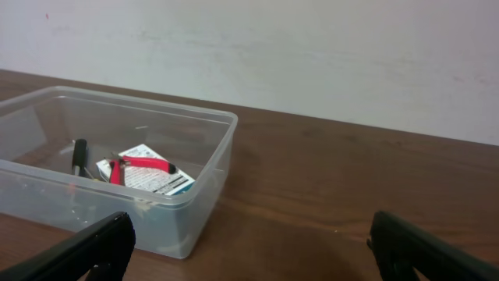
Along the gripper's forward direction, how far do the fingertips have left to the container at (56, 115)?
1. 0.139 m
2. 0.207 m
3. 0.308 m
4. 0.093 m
3
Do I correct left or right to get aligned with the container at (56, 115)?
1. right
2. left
2
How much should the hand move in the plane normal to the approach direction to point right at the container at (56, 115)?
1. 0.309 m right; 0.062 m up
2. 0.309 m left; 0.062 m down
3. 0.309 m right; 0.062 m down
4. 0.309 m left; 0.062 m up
2
